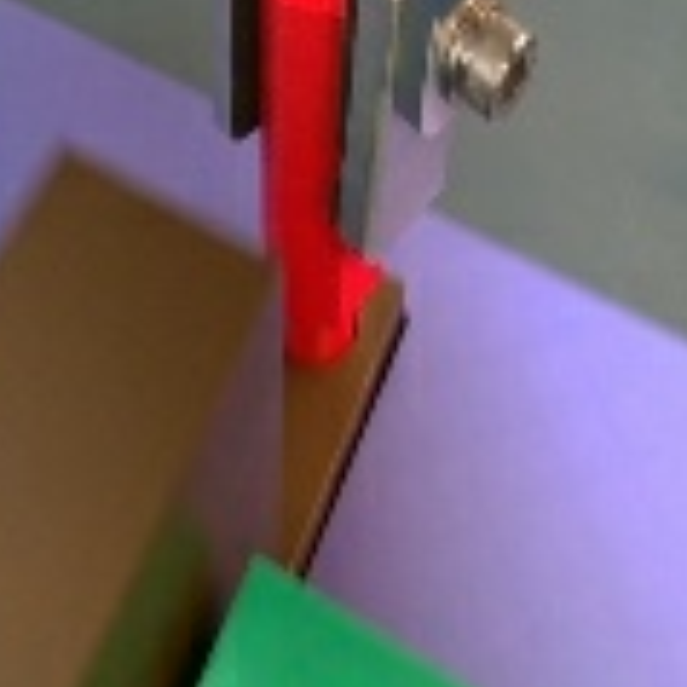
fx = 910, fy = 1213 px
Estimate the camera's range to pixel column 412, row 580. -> Roughly 6.7 inches from the viewpoint.
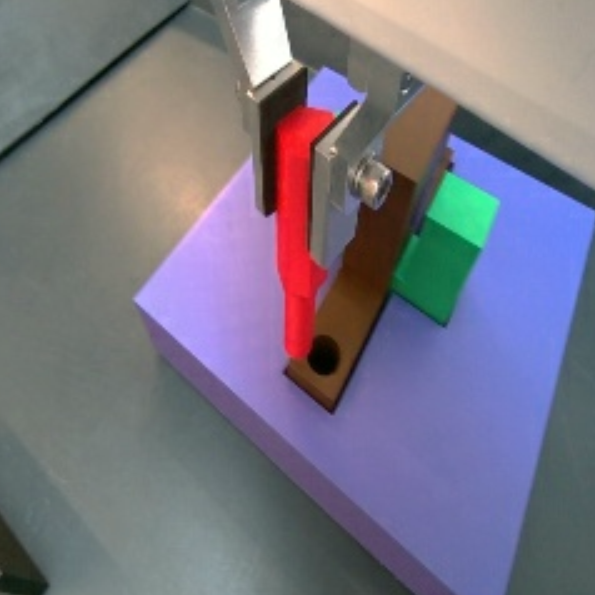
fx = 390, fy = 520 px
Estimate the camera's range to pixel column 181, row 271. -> Roughly 9.8 inches from the viewpoint.
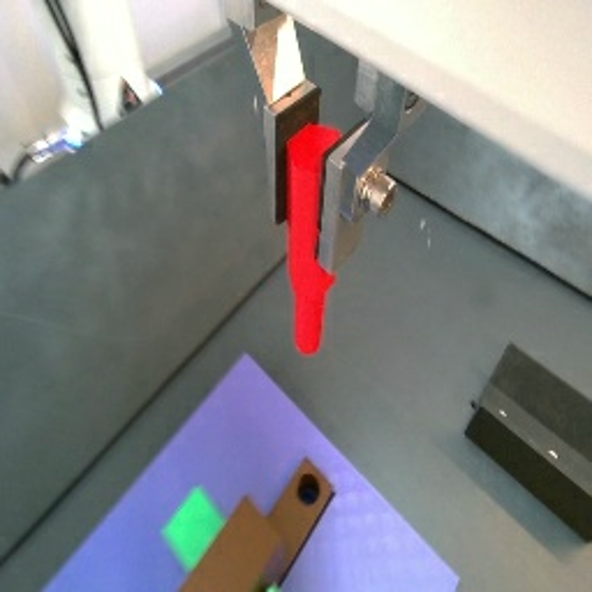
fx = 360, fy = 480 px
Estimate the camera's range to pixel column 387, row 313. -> Roughly 17.9 inches from the viewpoint.
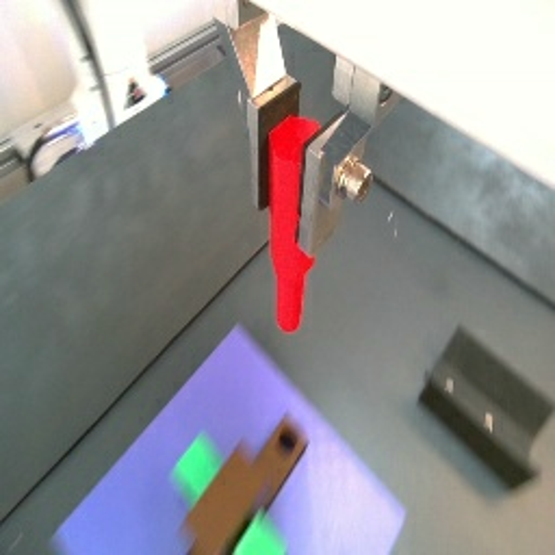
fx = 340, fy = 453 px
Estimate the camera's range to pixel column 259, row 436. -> Roughly 13.7 inches from the viewpoint.
